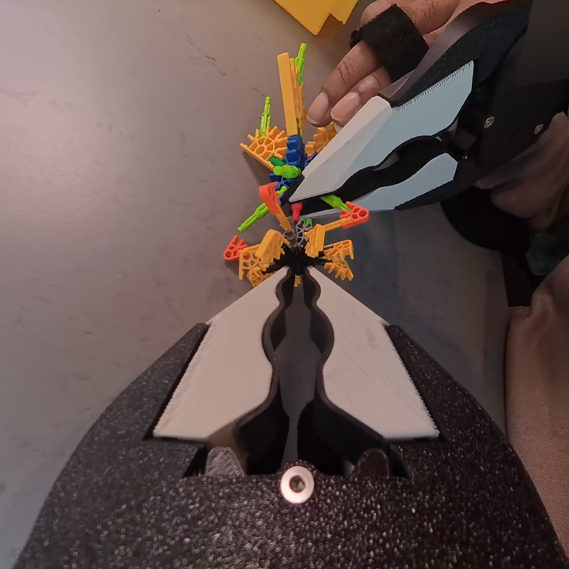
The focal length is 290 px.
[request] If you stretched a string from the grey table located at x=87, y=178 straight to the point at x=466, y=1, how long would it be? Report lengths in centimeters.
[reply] ~20.9 centimeters
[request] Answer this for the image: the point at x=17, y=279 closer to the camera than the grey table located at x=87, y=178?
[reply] Yes
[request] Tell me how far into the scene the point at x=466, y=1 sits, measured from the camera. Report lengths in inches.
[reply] ~5.9 inches
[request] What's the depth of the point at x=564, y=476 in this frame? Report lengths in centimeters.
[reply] ~18.7 centimeters
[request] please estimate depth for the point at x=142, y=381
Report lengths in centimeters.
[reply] ~7.7 centimeters
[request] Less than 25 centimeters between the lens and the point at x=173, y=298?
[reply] Yes
